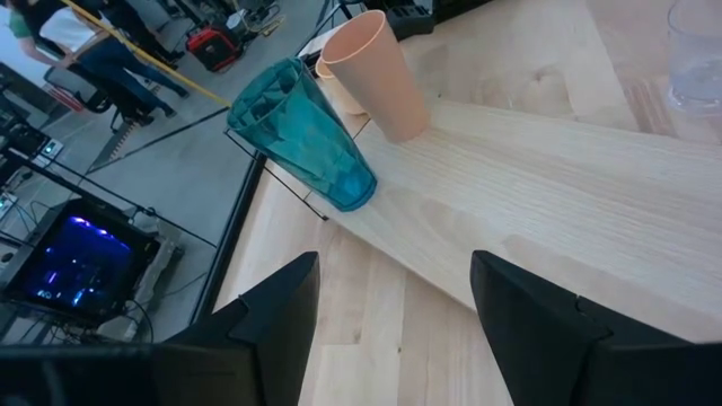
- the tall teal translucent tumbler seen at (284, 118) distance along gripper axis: 21.6 centimetres
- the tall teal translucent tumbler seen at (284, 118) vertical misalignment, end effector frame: Up 2.0 centimetres
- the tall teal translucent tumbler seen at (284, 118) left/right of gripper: Left
